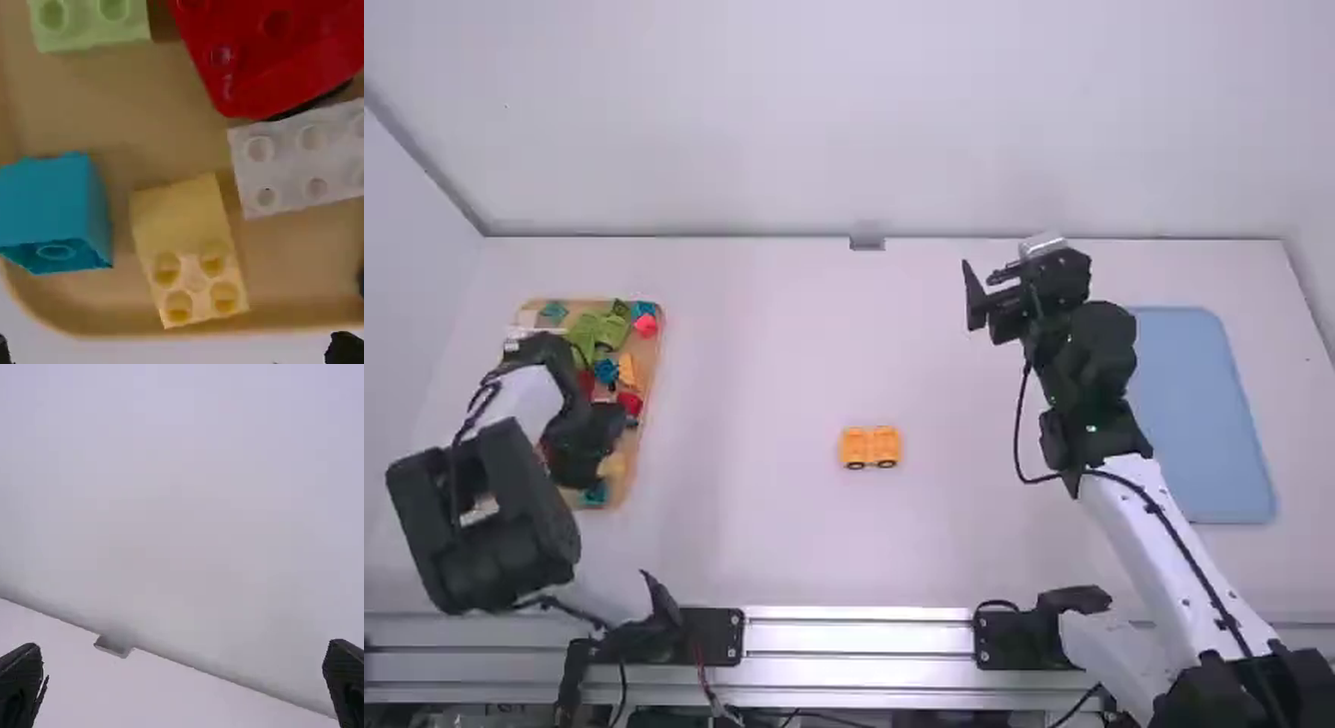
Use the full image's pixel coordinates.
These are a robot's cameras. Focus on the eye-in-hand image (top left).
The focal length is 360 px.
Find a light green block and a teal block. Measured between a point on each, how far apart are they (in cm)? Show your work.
Light green block: pixel (88, 18), depth ≈ 9.5 cm
Teal block: pixel (46, 205), depth ≈ 11.5 cm
Gap in the image plane ≈ 5.2 cm
Depth gap = 11.5 - 9.5 = 2.0 cm
Straight-line distance = √(gap in the image plane² + depth gap²) = √(5.2² + 2.0²) = 5.6 cm
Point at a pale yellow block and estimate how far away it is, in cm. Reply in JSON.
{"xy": [193, 249], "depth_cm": 12.0}
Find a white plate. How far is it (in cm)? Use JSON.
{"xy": [340, 148], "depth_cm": 10.9}
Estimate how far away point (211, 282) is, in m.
0.124
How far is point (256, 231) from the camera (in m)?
0.132
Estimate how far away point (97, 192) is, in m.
0.124
